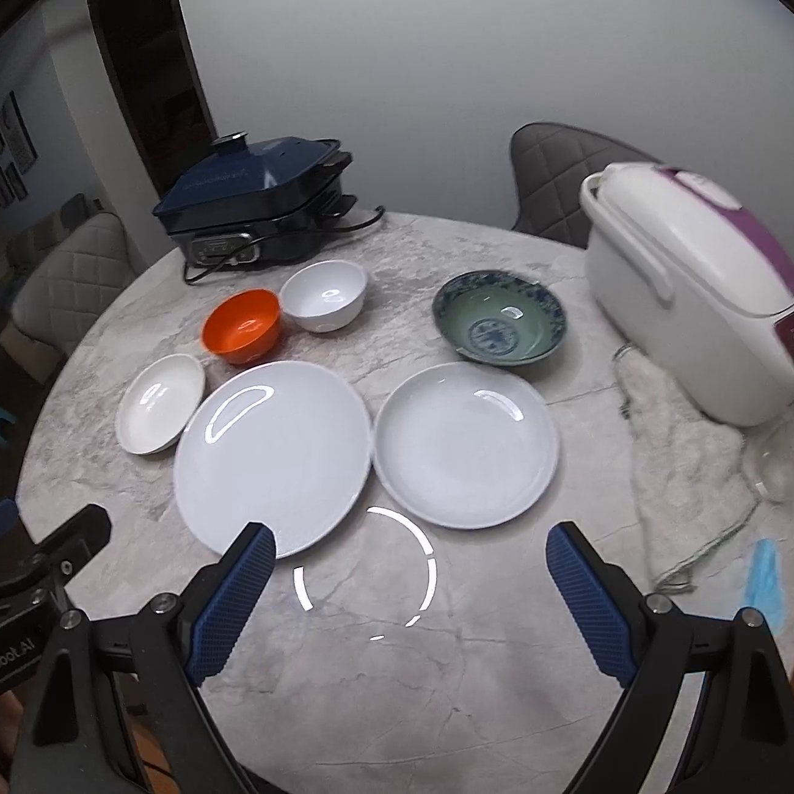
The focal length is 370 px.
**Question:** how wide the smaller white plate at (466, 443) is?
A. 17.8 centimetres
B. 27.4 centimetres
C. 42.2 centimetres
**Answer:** A

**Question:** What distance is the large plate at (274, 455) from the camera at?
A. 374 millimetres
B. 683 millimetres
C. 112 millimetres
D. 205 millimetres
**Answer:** A

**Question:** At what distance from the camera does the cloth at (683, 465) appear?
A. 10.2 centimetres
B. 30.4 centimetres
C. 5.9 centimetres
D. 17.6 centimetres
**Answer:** B

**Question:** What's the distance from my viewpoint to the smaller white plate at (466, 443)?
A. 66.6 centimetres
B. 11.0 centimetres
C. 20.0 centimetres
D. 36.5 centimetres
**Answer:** D

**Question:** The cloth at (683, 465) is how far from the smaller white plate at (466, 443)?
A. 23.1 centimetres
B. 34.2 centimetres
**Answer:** A

